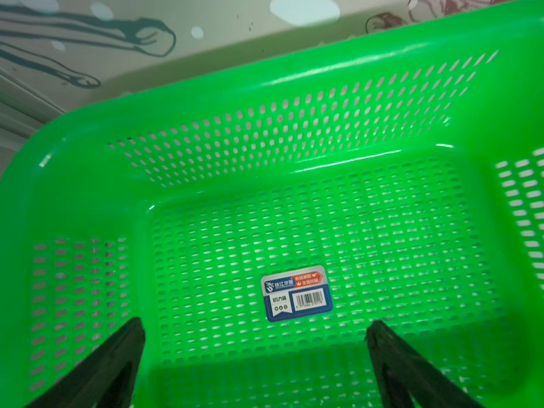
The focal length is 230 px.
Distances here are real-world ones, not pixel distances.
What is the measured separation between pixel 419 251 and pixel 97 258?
0.843ft

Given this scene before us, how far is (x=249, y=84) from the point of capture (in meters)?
0.123

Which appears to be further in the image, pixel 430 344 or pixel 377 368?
pixel 430 344

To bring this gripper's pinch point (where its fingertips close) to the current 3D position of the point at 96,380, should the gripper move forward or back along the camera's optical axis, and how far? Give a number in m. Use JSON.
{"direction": "back", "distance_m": 0.031}

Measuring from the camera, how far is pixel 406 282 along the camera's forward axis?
7.62 inches

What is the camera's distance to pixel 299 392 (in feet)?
0.601

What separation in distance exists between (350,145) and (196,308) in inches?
7.27

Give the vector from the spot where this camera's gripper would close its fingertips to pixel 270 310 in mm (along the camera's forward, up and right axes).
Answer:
(98, -35, 4)

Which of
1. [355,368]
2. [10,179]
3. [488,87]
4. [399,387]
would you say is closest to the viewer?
[399,387]

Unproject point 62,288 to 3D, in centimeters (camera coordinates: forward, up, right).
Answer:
(14.2, -5.1, -13.7)

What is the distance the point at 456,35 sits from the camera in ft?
0.396

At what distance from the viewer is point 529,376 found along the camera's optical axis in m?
0.179

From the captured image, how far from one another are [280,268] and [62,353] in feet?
0.510

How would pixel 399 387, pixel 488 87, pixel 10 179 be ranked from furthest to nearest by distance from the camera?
1. pixel 488 87
2. pixel 10 179
3. pixel 399 387

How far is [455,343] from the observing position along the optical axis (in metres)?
0.185

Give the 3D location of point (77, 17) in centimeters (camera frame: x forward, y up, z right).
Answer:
(14.4, 11.8, -13.1)

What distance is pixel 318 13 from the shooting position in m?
0.190

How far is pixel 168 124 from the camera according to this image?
0.133 metres

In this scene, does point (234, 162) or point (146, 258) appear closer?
point (234, 162)

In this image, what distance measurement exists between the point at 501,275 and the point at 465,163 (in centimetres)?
8.7

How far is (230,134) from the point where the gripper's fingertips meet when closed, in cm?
11.0

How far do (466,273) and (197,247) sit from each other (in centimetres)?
22.3

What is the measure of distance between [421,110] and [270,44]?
13.3 centimetres

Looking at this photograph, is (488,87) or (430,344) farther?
(430,344)

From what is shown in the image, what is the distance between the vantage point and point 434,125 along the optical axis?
0.187 metres

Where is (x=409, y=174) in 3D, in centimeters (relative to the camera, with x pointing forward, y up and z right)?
(20.8, 2.5, 11.9)

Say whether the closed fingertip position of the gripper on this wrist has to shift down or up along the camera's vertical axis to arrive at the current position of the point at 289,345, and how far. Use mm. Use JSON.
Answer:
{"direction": "down", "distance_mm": 59}
